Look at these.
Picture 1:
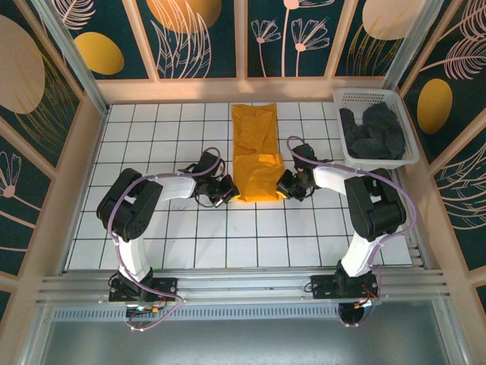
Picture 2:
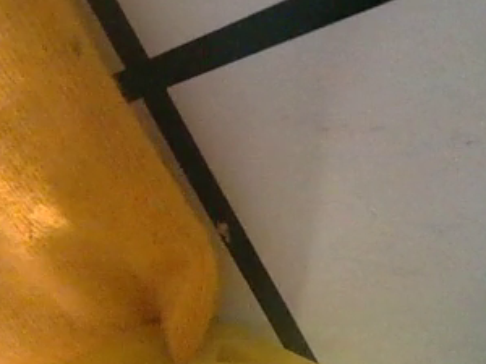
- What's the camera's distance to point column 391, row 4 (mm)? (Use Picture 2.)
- 59 mm
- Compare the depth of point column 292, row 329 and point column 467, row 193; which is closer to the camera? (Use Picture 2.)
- point column 467, row 193
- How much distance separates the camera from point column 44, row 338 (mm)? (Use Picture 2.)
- 101 mm
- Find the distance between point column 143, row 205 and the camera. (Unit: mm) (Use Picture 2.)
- 84 mm
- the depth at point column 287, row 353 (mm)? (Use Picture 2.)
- 82 mm
